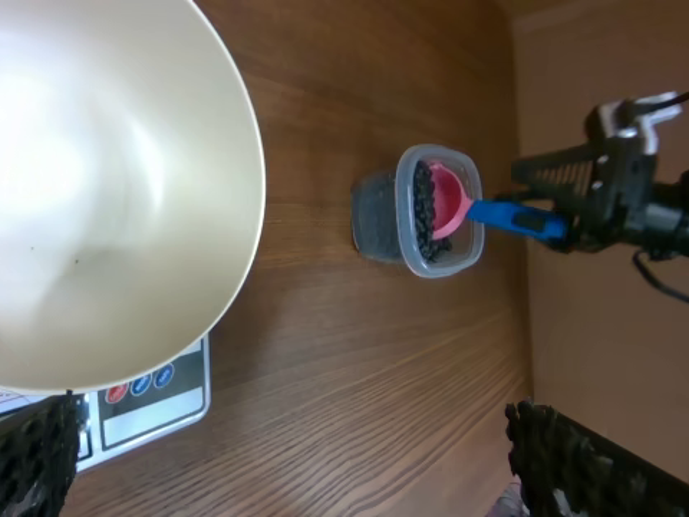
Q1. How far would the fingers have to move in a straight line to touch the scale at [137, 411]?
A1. 19.9 cm.

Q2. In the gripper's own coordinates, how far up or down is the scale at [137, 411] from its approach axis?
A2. 12.0 cm down.

